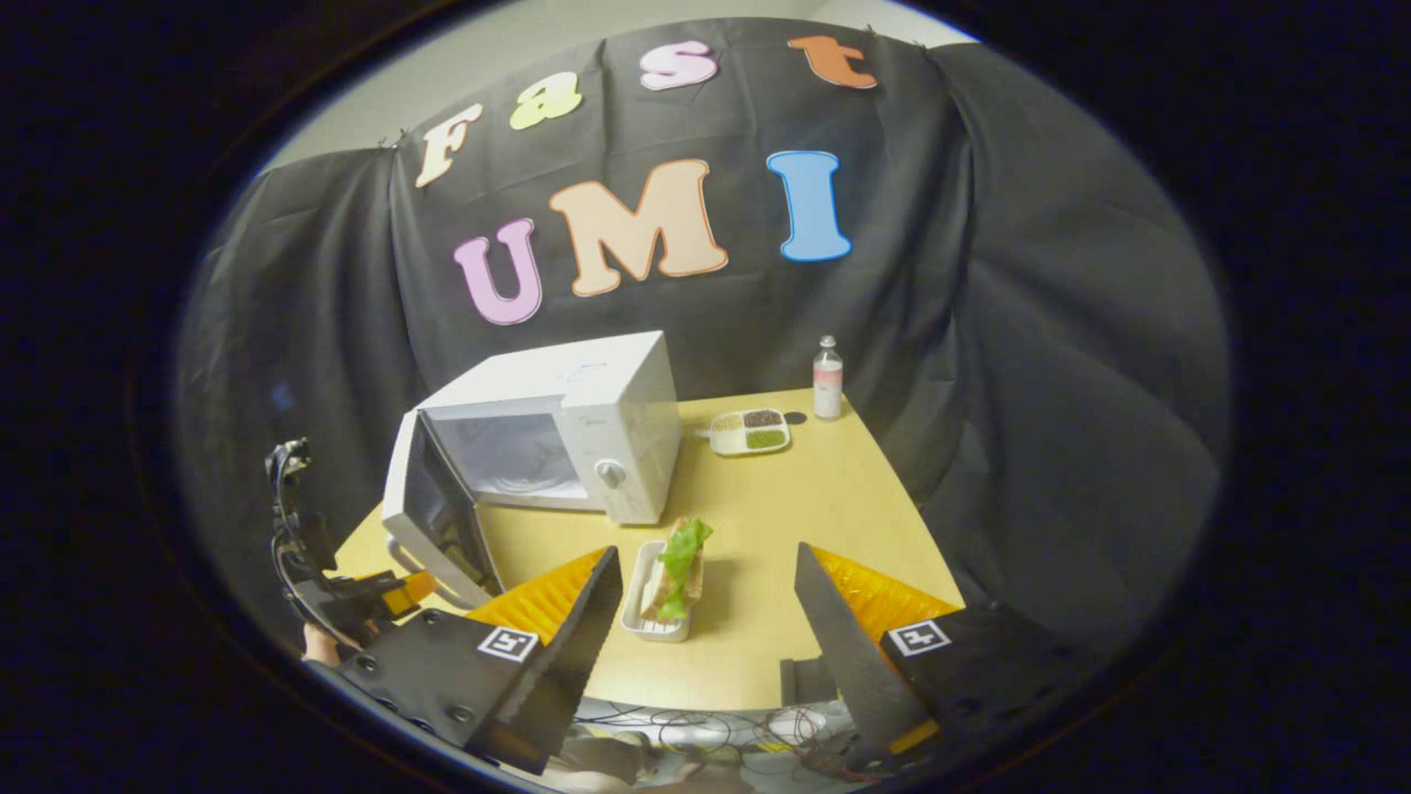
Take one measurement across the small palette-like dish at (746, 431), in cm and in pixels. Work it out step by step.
True size ≈ 16.9 cm
Opposite edges: (706, 436), (788, 428)
Size in pixels = √((788 − 706)² + (436 − 428)²) = 82 px
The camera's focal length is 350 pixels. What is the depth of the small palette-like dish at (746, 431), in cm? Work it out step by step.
Distance = focal length × true size / size in pixels = 350 × 16.9 / 82 = 72.1 cm
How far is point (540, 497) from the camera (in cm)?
55.6
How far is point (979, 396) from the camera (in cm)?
69.6
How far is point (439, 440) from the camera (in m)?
0.511
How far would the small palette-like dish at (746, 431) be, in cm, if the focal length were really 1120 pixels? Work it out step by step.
Distance = focal length × true size / size in pixels = 1120 × 16.9 / 82 = 230.8 cm
